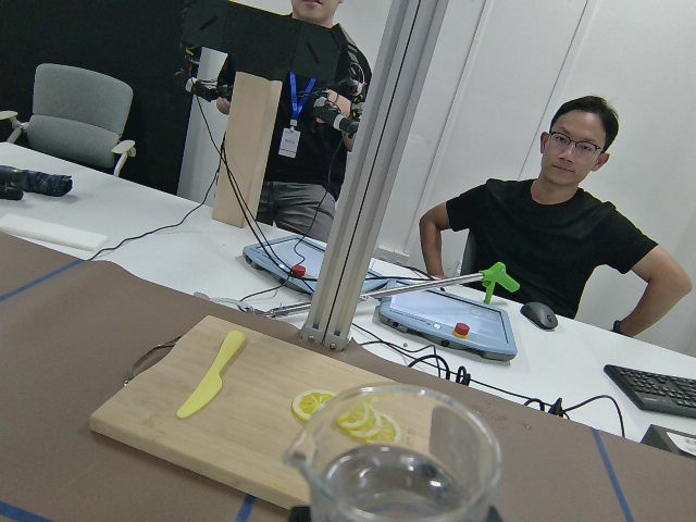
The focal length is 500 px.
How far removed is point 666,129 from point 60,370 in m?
2.569

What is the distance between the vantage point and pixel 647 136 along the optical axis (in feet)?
7.559

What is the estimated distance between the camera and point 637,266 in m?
1.440

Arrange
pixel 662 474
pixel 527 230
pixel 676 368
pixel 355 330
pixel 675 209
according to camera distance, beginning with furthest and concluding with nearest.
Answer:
pixel 675 209 > pixel 527 230 > pixel 676 368 > pixel 355 330 > pixel 662 474

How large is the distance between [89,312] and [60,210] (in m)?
0.646

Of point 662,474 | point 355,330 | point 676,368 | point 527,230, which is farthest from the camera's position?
point 527,230

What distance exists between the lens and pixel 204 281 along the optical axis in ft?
3.407

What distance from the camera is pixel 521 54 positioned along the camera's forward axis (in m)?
2.278

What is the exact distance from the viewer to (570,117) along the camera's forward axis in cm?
142.7

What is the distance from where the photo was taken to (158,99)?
246.3 cm

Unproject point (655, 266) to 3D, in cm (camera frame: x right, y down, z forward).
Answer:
(85.2, 2.2, 139.8)

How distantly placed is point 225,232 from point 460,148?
1508 millimetres

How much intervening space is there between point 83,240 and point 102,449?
70.8 centimetres

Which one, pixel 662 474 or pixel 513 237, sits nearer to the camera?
pixel 662 474

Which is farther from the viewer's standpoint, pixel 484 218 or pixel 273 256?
pixel 484 218

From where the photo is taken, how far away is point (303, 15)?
142.9 cm

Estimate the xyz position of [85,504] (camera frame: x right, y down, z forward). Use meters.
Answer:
(-0.217, 0.201, 0.412)

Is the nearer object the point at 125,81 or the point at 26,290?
the point at 26,290

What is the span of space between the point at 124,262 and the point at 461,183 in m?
1.839

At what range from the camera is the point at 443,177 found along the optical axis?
251.2cm

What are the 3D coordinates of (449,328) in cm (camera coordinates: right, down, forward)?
(21.1, 14.7, 105.8)

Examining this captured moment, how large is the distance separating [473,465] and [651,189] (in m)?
2.643

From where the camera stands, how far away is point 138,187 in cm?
146.0
